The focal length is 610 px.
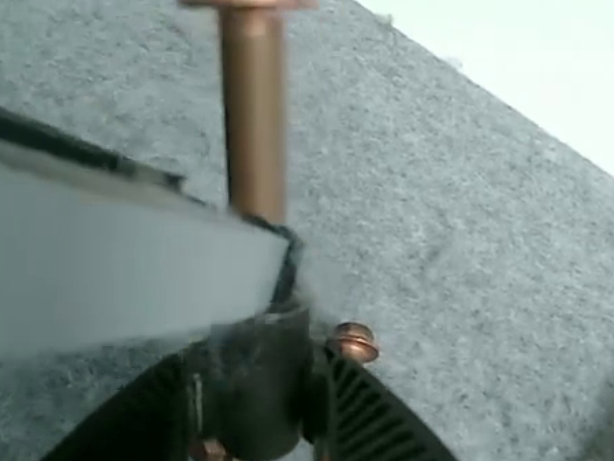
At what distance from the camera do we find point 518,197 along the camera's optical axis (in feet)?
1.222

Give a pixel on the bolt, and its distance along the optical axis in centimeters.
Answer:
(250, 86), 9.1 centimeters

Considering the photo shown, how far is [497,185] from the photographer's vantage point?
372 mm

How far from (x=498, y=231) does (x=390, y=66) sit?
6.03 inches

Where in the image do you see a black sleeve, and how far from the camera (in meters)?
[256, 380], 0.111 meters

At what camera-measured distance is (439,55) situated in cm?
46.7

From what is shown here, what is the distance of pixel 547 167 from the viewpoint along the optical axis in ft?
1.338

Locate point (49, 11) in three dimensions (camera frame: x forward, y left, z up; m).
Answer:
(0.338, 0.141, 0.120)

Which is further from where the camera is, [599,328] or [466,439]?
[599,328]

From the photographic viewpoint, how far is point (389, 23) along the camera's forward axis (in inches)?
18.71

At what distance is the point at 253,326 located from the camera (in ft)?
0.352

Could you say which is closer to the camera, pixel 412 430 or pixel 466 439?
pixel 412 430

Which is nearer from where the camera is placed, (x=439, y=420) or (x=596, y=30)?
(x=439, y=420)

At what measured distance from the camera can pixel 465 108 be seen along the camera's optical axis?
426 millimetres

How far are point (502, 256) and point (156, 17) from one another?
9.58 inches

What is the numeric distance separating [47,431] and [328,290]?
0.410 ft

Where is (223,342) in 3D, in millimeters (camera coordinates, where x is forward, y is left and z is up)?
(109, 15, -20)

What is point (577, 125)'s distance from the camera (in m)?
0.432

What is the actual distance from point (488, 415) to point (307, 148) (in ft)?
0.530
